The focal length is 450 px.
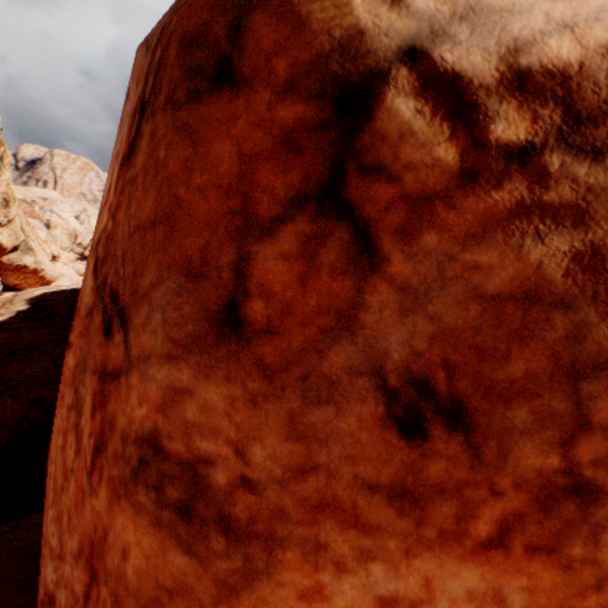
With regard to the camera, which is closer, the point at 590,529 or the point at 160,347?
the point at 590,529

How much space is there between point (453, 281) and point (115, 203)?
98.6 inches

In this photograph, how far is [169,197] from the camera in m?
2.56

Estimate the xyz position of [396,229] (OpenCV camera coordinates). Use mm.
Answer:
(425, -343, 2065)

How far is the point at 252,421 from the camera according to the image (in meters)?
2.39

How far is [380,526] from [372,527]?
0.04 m

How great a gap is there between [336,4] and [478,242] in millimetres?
1322

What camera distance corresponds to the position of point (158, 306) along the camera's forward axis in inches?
104

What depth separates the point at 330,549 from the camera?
2397 millimetres

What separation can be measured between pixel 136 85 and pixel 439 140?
2507 mm

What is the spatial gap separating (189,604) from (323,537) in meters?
0.99

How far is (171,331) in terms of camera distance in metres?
2.61

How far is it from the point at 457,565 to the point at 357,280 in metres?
1.54

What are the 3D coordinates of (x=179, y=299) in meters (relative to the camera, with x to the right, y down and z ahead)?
(-0.72, -0.03, 2.56)

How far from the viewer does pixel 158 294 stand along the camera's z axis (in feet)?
8.64

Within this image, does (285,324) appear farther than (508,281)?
Yes

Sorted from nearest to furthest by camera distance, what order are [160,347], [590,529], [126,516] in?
[590,529] → [160,347] → [126,516]

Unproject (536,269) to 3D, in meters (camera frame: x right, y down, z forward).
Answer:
(1.03, -0.16, 2.00)

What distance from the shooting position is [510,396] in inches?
82.9

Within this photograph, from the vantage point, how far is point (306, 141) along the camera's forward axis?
2.15 meters

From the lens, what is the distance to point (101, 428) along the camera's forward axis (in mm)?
3424

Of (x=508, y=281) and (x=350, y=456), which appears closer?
(x=508, y=281)

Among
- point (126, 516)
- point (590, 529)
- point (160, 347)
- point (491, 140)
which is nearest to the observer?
point (491, 140)
